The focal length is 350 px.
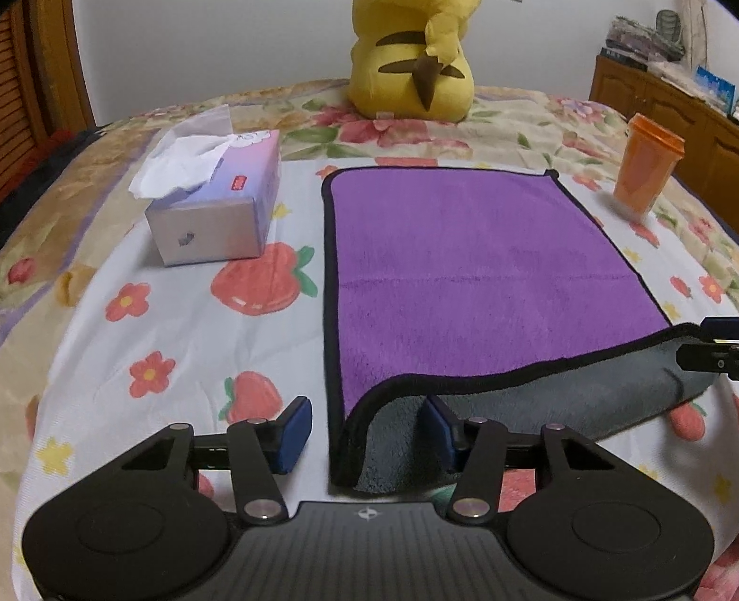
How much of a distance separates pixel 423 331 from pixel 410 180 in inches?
8.21

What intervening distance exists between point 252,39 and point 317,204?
141.2cm

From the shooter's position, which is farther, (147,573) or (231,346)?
(231,346)

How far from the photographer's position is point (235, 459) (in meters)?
0.075

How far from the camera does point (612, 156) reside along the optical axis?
0.605m

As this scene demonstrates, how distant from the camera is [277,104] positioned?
674 millimetres

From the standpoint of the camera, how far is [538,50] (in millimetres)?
1287

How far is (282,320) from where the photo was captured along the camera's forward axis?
226mm

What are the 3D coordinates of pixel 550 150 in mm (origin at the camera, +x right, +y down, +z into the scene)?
(331, -280, 546)

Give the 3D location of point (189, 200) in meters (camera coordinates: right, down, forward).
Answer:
(-0.132, -0.076, 0.230)

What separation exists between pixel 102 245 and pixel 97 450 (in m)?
0.261

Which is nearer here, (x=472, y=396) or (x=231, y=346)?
(x=472, y=396)

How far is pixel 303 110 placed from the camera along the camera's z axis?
0.639m

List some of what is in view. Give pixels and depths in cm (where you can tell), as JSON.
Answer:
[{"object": "tissue box", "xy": [215, 213], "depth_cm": 23.7}, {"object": "wooden cabinet", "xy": [674, 104]}, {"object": "purple towel", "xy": [466, 260], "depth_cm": 27.1}, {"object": "yellow plush toy", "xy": [414, 66], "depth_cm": 48.9}]

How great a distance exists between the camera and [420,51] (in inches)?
19.19

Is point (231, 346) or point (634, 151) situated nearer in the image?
point (231, 346)

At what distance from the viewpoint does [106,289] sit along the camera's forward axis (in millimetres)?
239

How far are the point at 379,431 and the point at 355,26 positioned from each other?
0.727 m
